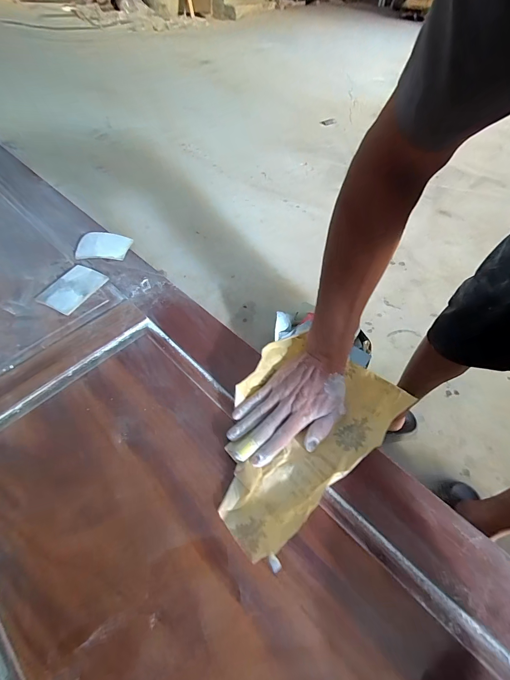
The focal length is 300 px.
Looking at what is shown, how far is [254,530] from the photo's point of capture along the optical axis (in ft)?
1.09

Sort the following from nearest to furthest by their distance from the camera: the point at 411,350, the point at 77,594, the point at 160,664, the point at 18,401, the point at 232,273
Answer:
the point at 160,664 < the point at 77,594 < the point at 18,401 < the point at 411,350 < the point at 232,273

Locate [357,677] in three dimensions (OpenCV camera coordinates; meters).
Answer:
(0.093, 0.305, 0.275)

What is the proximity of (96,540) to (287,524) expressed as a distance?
0.21 meters

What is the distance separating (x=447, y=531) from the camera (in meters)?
0.34

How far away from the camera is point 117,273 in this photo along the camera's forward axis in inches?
22.21

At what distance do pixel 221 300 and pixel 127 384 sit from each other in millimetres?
672

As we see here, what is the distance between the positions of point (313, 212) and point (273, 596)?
137.5cm

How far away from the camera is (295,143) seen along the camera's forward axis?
67.43 inches

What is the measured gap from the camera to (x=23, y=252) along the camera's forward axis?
59.7 centimetres

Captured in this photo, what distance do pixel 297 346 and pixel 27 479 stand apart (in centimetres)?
37.6

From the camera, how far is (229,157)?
67.41 inches

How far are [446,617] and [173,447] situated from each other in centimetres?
33.5

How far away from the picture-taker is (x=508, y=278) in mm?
425

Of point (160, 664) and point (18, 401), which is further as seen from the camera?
point (18, 401)

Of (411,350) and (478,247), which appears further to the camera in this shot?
(478,247)

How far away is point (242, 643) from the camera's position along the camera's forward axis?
28.4 cm

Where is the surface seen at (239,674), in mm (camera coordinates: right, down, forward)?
(-14, 300, 272)

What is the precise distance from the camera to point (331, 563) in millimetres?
321

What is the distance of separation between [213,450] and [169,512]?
0.08 m

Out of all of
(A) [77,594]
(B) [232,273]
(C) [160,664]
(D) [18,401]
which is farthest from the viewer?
(B) [232,273]

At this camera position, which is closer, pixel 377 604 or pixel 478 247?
pixel 377 604

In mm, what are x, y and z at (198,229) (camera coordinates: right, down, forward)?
(-241, -472, 1300)
